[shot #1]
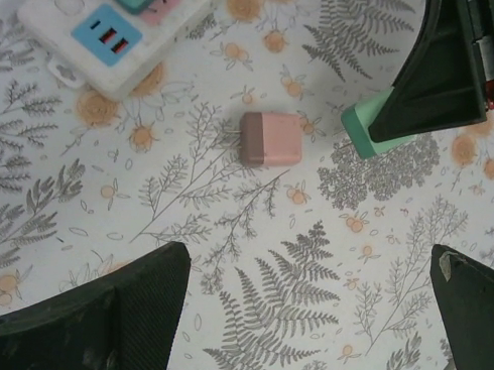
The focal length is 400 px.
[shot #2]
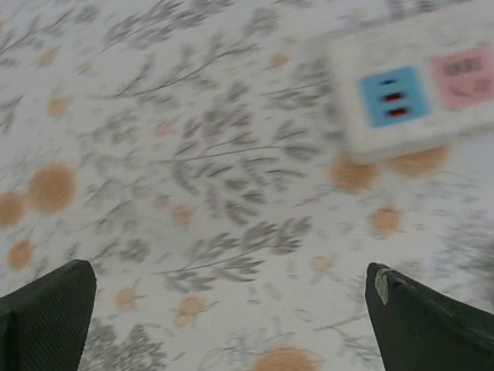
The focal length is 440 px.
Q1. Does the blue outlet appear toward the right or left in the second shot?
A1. right

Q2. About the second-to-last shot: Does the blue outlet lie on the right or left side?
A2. left

